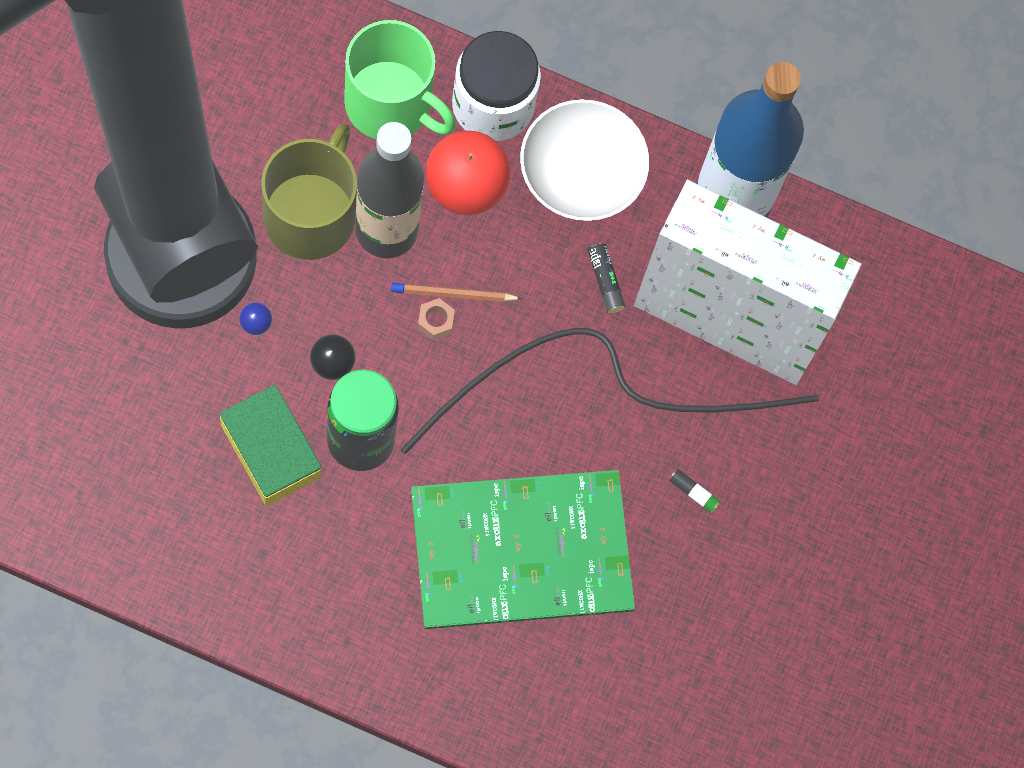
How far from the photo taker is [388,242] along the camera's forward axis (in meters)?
2.541

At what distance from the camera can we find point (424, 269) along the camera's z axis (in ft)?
8.478

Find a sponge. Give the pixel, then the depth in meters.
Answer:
(270, 445), 2.483 meters

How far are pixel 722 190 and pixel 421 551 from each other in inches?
17.08

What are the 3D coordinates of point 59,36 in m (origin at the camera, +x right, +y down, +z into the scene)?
(-0.437, -0.335, 2.626)

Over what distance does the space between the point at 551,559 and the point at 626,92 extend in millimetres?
1209

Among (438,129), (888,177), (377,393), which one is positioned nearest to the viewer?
(377,393)

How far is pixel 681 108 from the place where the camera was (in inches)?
140.68

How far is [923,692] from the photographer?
2500 mm

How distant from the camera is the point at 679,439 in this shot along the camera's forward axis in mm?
2553

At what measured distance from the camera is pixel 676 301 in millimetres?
2524

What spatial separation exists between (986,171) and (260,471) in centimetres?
144.0

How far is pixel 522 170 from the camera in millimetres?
2585

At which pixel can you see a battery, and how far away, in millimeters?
(606,278), 2575 millimeters

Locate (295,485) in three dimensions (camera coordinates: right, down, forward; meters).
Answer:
(-0.198, 0.093, 2.490)

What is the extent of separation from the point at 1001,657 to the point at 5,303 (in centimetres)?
98.3

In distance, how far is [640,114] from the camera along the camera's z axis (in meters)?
2.646

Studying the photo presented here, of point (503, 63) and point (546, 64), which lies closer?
point (503, 63)

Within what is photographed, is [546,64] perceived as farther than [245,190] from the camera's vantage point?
Yes
